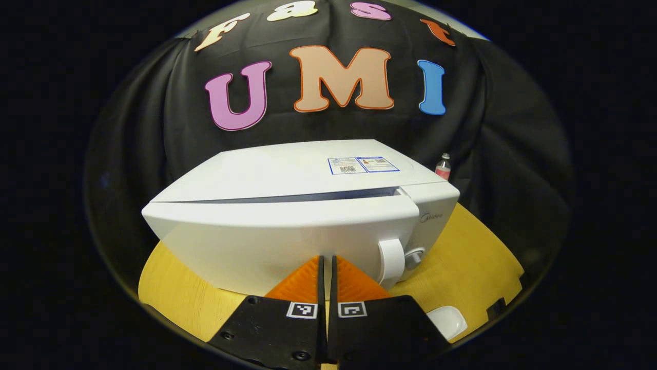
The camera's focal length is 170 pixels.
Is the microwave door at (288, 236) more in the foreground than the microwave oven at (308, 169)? yep
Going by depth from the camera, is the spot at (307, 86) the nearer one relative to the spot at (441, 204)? nope
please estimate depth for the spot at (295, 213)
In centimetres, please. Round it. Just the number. 12
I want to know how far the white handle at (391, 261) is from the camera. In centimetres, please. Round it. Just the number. 13
